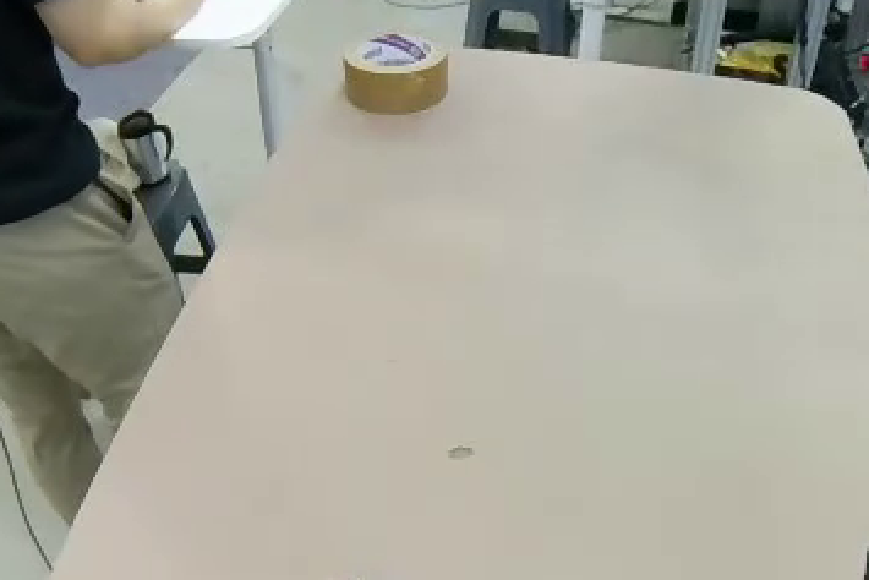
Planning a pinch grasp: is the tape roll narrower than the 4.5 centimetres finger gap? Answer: no
